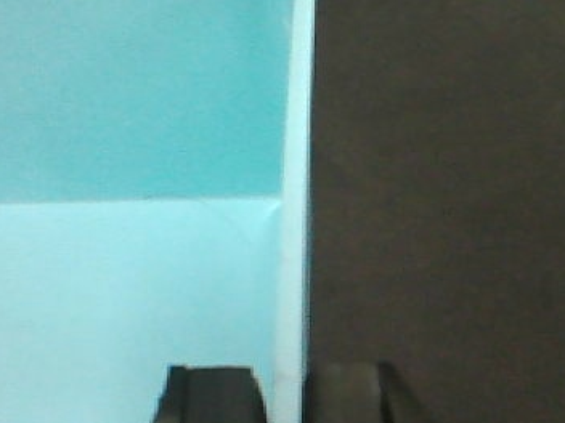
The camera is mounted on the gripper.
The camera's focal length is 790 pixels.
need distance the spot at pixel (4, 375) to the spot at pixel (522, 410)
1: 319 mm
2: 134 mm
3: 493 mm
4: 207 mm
1
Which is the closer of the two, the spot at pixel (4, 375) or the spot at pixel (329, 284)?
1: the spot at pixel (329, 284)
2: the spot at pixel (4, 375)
2
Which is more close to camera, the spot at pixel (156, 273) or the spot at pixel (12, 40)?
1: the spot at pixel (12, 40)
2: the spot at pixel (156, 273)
1
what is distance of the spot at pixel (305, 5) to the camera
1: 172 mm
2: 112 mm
1
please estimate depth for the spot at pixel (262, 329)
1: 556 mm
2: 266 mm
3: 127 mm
2
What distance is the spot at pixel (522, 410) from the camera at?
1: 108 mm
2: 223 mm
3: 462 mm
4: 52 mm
3
